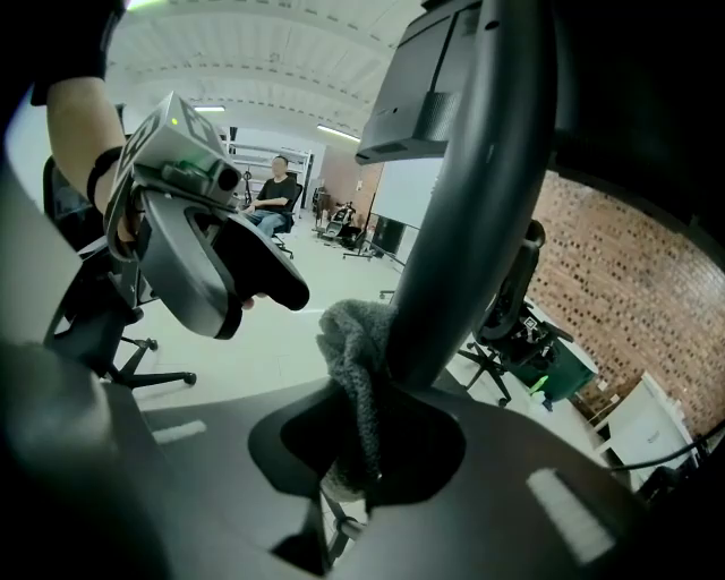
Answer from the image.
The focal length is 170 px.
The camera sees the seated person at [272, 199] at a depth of 174 cm.
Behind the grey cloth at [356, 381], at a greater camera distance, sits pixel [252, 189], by 298 cm.
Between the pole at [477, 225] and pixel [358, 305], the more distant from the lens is pixel [358, 305].
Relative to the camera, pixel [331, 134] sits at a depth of 321 cm.
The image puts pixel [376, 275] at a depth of 255 cm.
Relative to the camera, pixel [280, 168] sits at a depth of 173 cm.
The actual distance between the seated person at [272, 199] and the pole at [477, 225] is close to 226 cm.
